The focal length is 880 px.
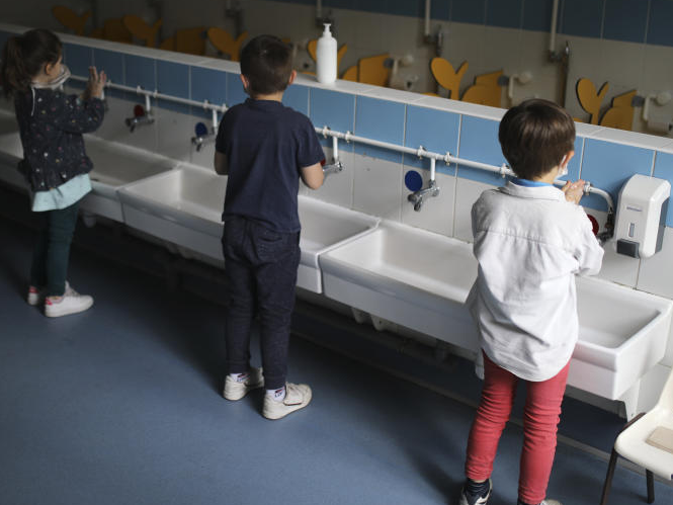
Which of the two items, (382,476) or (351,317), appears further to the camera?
(351,317)

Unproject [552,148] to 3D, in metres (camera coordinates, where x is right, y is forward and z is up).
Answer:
(0.51, 2.11, 0.25)

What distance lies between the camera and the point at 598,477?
2731 mm

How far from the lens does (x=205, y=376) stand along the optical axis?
3229 millimetres

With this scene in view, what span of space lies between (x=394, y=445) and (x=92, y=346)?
129 cm

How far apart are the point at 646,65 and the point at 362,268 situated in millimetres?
2153

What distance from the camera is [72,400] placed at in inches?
121

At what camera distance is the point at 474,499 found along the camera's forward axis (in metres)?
2.52

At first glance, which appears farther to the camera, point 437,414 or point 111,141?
point 111,141

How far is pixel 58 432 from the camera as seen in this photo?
288 centimetres

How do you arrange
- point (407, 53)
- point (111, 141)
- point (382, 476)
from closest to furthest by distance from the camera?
1. point (382, 476)
2. point (111, 141)
3. point (407, 53)

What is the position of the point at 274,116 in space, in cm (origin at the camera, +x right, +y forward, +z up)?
(-19, 263, 41)

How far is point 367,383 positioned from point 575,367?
3.21 ft

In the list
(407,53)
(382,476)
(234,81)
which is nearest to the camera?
(382,476)

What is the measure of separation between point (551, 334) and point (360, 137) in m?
1.22

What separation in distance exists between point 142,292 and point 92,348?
513 mm

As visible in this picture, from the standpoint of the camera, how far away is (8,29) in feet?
14.4

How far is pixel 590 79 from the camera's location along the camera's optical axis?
4358 mm

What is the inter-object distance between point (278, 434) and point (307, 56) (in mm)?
3115

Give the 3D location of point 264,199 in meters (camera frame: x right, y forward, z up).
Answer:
(-0.22, 2.70, 0.16)

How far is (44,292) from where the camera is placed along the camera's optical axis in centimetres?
373

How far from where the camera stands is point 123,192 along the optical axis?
11.3 ft

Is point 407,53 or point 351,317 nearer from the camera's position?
point 351,317
